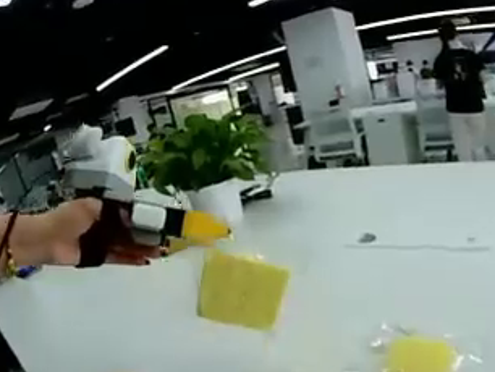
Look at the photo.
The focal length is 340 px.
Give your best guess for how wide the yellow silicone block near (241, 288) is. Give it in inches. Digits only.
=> 3.4
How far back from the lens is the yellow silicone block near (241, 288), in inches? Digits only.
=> 13.4
